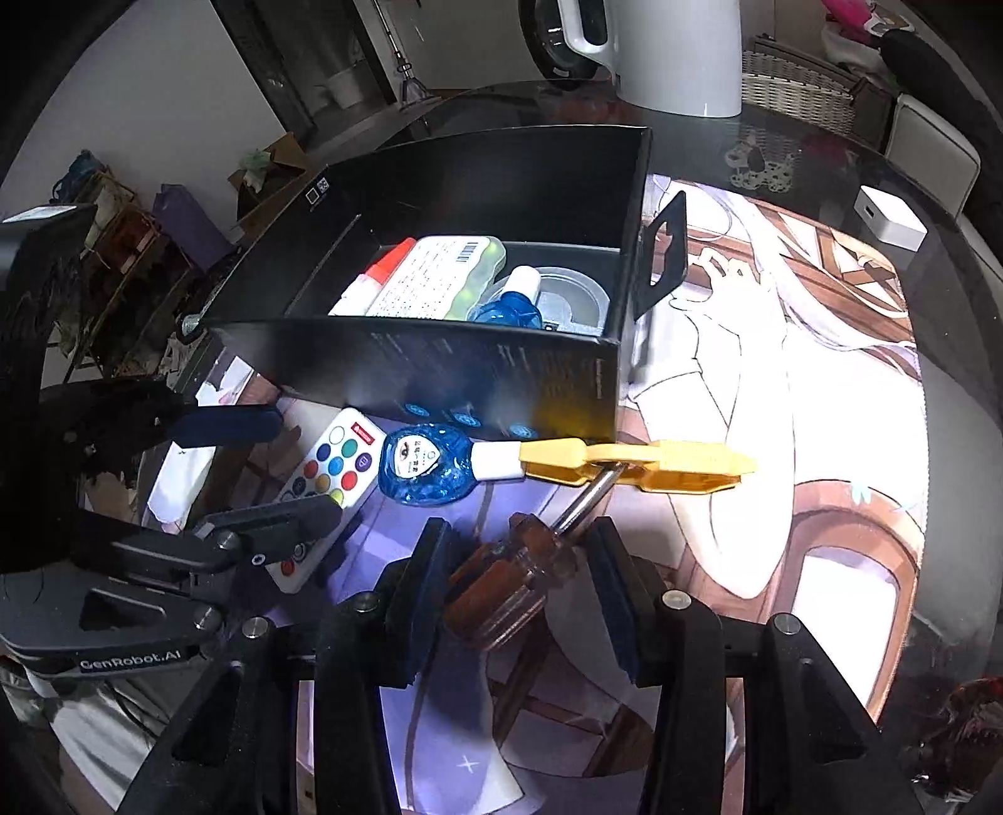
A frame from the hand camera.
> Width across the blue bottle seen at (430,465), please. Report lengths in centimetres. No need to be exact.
3 cm
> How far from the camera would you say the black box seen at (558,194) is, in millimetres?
156 mm
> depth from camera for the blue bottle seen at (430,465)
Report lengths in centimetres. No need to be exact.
13 cm
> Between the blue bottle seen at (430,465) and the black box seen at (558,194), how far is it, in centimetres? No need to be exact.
14 cm
